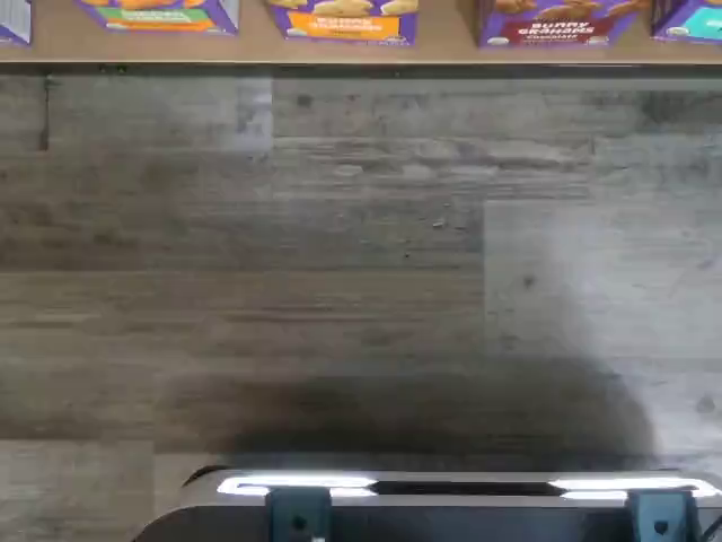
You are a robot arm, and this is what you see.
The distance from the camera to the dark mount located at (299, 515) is 48.8 cm.
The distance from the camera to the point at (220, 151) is 79.9 cm.
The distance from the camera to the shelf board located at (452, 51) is 72.4 cm.
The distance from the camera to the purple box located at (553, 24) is 64.6 cm.
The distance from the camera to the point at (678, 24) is 67.8 cm.
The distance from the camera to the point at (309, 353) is 80.0 cm.
